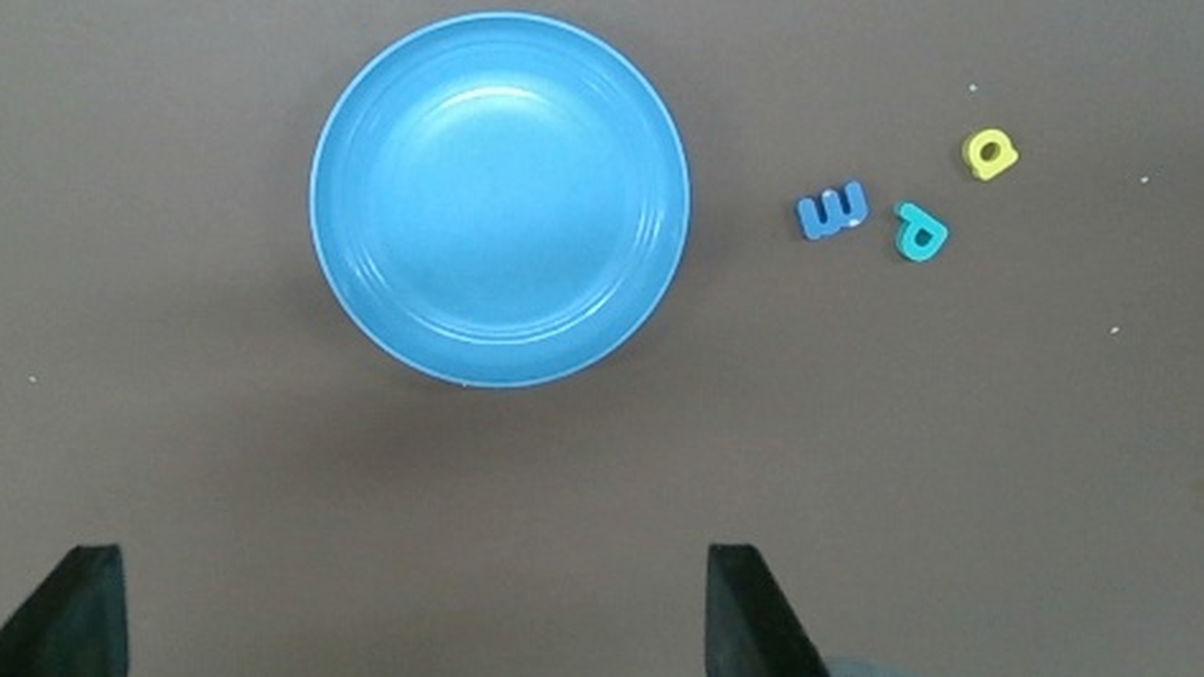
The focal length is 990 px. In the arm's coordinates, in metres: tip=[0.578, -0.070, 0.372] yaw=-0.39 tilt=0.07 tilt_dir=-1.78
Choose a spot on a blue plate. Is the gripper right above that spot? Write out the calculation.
Blue plate: pixel (500, 181)
Spot straight below the gripper: (453, 205)
Gap right in the picture ≈ 0.025 m
Gap up in the picture ≈ 0.011 m
Picture right, in the arm's axes = (cos(yaw), sin(yaw)) = (cos(-0.39), sin(-0.39)) = (0.925, -0.380)
Picture up, in the arm's axes = (-sin(yaw), cos(yaw)) = (0.380, 0.925)
Move = gap right × picture right + gap up × picture up = 0.025 × (0.925, -0.380) + 0.011 × (0.380, 0.925) = (0.027, 0.001) m
Target = tip + move = (0.578, -0.070) + (0.027, 0.001) = (0.605, -0.069) m
Distance to move = √(0.027² + 0.001²) = 0.027 m
Lined up (within 0.02 m)? 0.027 ≥ 0.02, so no
